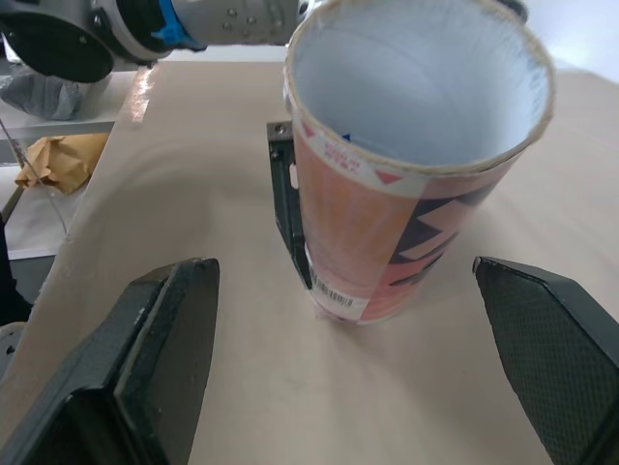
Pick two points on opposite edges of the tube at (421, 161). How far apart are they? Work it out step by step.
Physical size: about 6.2 cm
Endpoints: (297, 161), (515, 161)
Size in pixels = 515 - 297 = 218 px
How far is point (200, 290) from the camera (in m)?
0.081
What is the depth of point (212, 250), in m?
0.244
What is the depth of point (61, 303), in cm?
20.5
